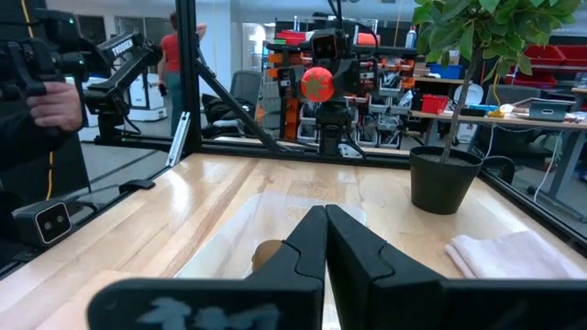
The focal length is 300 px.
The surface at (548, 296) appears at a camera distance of 34 millimetres.
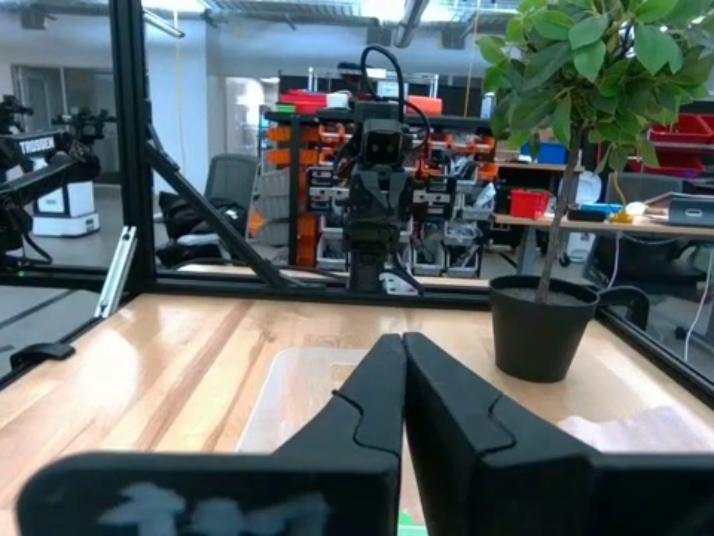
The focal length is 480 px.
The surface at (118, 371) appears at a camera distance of 513 millimetres.
